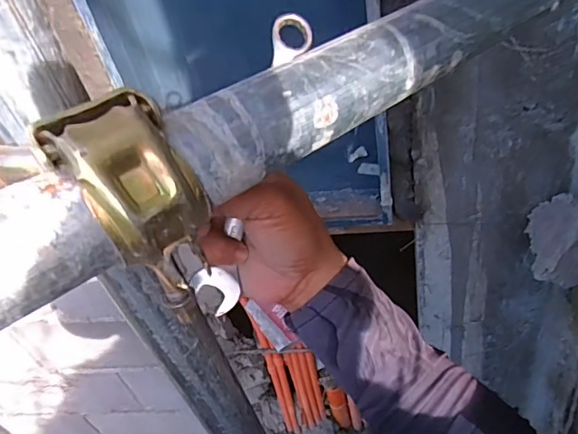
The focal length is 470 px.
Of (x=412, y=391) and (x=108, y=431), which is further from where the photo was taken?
(x=108, y=431)

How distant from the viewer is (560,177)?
0.71 meters

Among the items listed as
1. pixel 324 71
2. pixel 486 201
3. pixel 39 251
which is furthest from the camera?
pixel 486 201

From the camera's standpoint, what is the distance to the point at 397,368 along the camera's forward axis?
316mm

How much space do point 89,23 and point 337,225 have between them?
46.1 centimetres

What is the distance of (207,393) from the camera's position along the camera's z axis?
0.39m

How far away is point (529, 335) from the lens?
0.95 meters

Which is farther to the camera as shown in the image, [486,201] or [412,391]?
[486,201]

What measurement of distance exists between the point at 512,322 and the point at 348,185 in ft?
1.53

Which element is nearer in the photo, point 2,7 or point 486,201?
point 2,7

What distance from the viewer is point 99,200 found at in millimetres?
207

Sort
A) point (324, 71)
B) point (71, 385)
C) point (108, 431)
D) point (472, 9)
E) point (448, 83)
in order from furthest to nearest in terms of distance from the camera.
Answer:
1. point (108, 431)
2. point (71, 385)
3. point (448, 83)
4. point (472, 9)
5. point (324, 71)

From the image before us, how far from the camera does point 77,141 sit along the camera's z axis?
0.672 feet

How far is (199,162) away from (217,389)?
234 mm

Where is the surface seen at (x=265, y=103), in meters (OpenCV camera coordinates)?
(-0.008, -0.052, 0.243)

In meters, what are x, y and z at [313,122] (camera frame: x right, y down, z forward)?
(0.016, -0.047, 0.254)

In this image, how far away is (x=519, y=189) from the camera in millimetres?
739

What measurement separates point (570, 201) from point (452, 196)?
191mm

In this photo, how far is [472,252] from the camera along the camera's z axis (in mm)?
844

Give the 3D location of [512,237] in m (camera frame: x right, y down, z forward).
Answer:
(0.409, 0.035, 0.799)

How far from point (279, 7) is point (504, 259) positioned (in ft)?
1.87

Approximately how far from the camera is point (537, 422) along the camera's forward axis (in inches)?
41.54

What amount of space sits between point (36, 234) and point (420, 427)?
0.26 m
